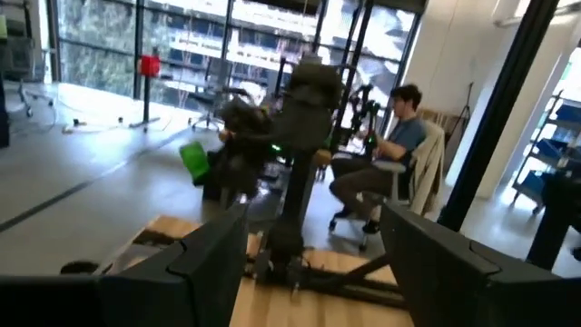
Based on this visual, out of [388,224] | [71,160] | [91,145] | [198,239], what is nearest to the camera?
[198,239]

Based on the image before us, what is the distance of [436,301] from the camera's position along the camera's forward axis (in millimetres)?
74

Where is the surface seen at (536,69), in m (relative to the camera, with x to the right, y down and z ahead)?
(2.927, -1.159, 3.478)

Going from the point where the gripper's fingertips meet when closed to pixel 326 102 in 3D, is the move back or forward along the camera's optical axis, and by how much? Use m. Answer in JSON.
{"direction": "forward", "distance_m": 0.312}

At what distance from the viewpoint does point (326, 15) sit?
4.27 metres

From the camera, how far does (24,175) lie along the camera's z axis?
253.9 cm

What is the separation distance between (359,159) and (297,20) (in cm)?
284.8

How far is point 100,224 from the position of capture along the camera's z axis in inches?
84.48

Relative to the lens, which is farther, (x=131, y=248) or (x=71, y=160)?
(x=71, y=160)

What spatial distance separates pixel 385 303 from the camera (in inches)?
29.43

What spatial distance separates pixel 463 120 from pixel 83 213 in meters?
4.79

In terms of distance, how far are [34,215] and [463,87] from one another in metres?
5.07

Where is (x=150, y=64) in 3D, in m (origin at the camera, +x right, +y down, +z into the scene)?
(-1.912, -1.364, 3.931)

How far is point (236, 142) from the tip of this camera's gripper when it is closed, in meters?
0.34

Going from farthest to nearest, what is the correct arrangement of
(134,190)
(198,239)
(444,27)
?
(444,27) > (134,190) > (198,239)

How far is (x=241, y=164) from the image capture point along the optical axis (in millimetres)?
388

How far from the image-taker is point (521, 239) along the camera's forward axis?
3132 mm

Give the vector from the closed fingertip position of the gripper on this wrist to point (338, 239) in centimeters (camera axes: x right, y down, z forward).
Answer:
(38.2, 60.4, 240.5)

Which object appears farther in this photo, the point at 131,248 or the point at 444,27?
the point at 444,27

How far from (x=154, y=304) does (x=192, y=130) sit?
15.848 feet

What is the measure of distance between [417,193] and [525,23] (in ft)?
6.40

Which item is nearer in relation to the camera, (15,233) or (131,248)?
(131,248)

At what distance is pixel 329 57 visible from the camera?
14.559ft

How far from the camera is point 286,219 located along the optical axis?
0.72 m

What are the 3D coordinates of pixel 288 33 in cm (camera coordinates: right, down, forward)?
(-6.1, -198.0, 436.0)

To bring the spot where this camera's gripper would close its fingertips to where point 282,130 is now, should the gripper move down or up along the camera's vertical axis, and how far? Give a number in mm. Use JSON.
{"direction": "up", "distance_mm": 68}

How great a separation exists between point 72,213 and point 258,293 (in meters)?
2.19
